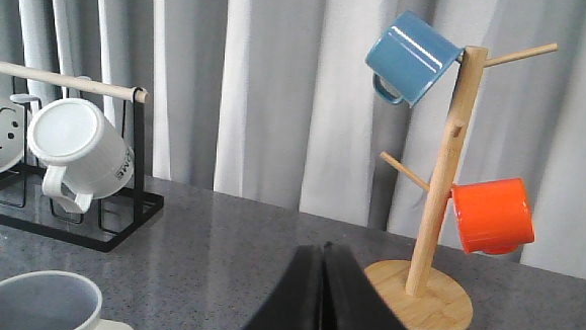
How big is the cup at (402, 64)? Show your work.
Actual size ≈ 8.6 cm
Edge pixels: (378, 93), (433, 30)
Apparent size = √((433 - 378)² + (93 - 30)²) = 84 px
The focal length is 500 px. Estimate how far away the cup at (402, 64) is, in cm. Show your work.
Distance = focal length × actual size / apparent size = 500 × 8.6 / 84 = 51.2 cm
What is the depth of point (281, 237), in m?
0.659
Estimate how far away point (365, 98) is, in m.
0.662
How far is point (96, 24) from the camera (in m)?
0.739
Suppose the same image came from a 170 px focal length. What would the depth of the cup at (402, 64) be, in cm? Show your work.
Distance = focal length × actual size / apparent size = 170 × 8.6 / 84 = 17.4 cm
